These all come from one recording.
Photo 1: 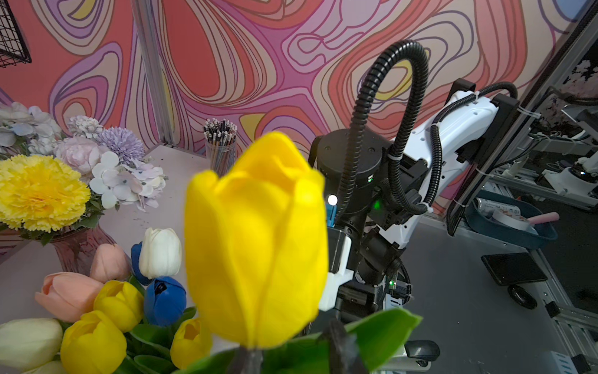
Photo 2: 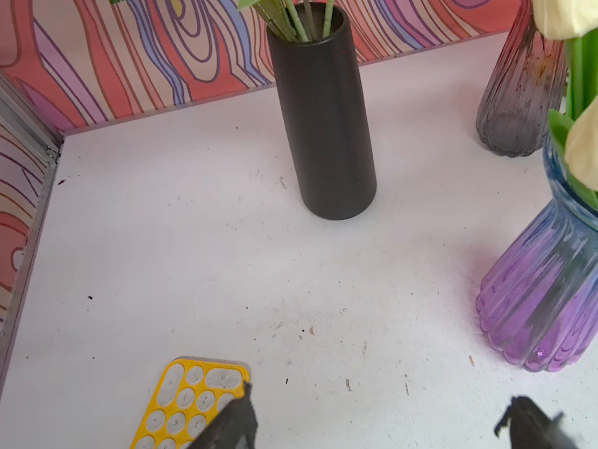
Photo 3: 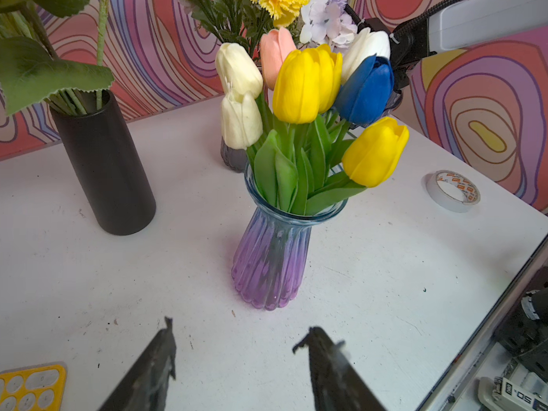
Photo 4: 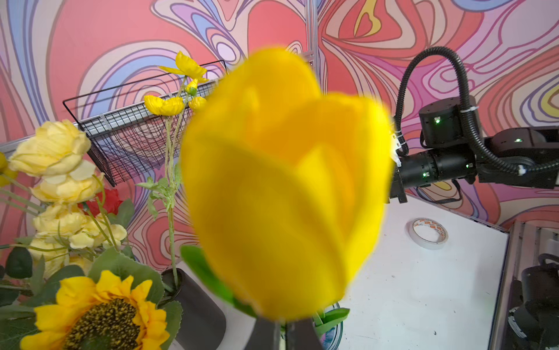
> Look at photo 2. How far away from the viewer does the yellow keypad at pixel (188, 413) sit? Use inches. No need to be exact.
approx. 14 inches
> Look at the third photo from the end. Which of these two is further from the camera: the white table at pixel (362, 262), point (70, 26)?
point (70, 26)
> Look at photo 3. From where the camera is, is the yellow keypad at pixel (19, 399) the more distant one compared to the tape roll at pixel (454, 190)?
no
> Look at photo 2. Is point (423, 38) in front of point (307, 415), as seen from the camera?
no
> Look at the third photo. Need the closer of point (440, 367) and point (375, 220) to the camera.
point (440, 367)
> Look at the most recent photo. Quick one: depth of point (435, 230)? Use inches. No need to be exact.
approx. 23 inches
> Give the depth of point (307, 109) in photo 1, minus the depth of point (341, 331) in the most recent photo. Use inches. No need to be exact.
19 inches
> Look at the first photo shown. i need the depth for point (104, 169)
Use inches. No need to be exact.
approx. 12 inches
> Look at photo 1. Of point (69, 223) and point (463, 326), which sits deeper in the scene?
point (463, 326)
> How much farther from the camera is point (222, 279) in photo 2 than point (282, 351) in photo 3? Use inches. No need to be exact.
3 inches
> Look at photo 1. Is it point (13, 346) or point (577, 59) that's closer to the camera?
point (13, 346)
